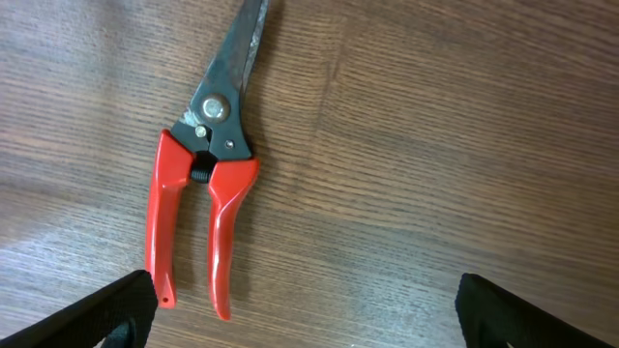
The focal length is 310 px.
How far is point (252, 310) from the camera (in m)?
0.189
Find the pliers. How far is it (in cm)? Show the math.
Position in the image: (203, 155)
Opposite edges: (159, 143), (258, 162)
Size in pixels = √((258 - 159)² + (162 - 143)²) = 101 px
Real size ≈ 4.9 cm
Distance = focal length · real size / size in pixels = 310 · 4.9 / 101 = 15.0 cm
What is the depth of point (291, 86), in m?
0.160
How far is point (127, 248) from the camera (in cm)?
17.9
